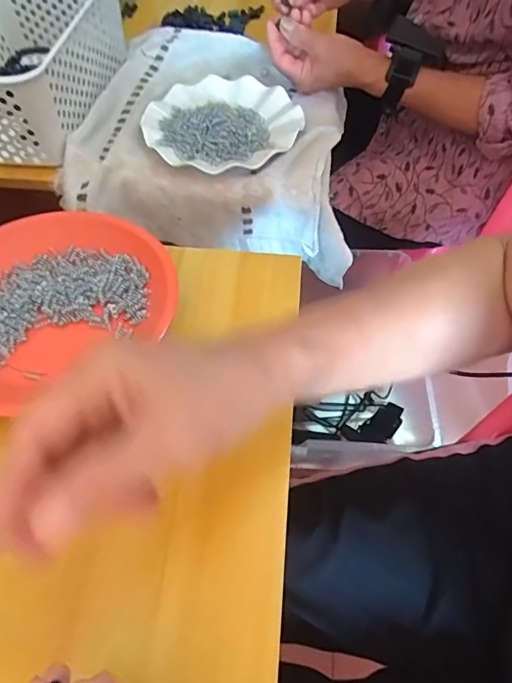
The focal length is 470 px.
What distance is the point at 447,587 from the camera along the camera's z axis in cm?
38.9

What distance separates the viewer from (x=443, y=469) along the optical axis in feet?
1.49

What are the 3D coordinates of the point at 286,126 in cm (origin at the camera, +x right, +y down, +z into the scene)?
(3.6, -25.3, 55.7)

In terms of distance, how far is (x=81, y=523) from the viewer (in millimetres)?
189

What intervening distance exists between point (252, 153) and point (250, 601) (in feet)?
1.47

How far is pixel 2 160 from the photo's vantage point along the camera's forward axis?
548mm

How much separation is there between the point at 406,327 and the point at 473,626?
0.26 metres

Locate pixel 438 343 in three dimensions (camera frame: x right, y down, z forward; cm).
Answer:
(12.1, 0.2, 31.4)

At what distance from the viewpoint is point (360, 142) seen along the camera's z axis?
82.3cm

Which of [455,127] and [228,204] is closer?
[228,204]

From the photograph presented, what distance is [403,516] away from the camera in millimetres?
411

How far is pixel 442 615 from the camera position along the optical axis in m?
0.38

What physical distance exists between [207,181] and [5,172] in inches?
9.84

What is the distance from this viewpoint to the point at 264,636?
10.57 inches

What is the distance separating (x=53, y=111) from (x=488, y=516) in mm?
588

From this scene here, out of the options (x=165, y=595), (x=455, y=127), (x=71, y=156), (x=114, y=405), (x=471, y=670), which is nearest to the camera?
(x=114, y=405)

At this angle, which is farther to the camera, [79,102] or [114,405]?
[79,102]

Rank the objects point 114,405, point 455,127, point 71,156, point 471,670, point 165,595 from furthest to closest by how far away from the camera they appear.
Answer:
point 455,127 > point 71,156 > point 471,670 > point 165,595 > point 114,405

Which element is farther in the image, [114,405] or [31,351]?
[31,351]

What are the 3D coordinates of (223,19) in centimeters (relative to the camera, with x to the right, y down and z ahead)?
(-5.2, -50.8, 74.3)

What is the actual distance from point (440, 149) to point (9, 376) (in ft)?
1.94

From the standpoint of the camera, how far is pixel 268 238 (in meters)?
0.57

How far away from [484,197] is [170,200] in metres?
0.42
